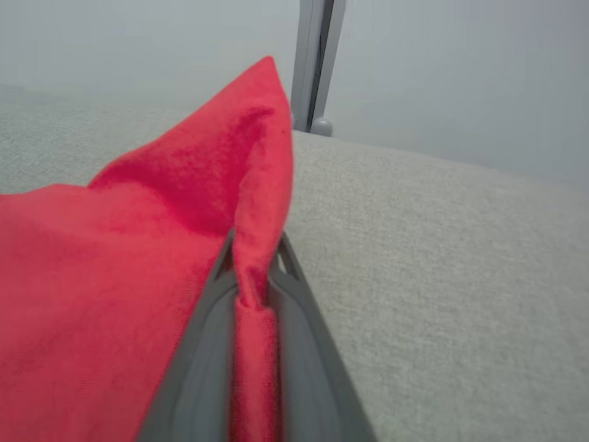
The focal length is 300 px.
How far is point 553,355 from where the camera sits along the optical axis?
0.15 m

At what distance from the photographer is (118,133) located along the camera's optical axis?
0.804 ft

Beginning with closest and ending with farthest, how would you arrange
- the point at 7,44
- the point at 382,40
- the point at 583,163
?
the point at 382,40 → the point at 583,163 → the point at 7,44

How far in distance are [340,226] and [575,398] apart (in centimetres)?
13.2

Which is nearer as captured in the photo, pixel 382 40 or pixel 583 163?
pixel 382 40

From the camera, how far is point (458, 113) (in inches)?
20.16

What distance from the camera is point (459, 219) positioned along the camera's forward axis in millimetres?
215

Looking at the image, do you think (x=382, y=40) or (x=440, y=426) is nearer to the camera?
(x=440, y=426)

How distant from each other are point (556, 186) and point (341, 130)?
0.36 metres

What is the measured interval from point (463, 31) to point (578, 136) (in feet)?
0.83

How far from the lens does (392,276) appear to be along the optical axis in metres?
0.17

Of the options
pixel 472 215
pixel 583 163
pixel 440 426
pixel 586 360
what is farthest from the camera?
pixel 583 163

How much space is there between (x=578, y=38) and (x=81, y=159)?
0.61 metres

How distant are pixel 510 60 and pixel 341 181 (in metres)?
0.40

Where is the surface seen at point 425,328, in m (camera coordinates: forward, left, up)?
(0.149, -0.062, -0.051)

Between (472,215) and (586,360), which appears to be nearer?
(586,360)

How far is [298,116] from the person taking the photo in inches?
22.33

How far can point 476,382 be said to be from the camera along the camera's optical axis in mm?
135

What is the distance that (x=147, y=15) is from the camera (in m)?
0.49

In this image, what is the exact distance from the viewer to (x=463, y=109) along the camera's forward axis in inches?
19.91

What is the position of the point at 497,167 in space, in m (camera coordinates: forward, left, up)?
(0.559, -0.355, 0.094)

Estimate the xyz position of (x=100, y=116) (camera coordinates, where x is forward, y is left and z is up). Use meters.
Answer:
(0.268, 0.190, 0.103)

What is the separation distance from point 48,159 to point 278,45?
0.41 meters
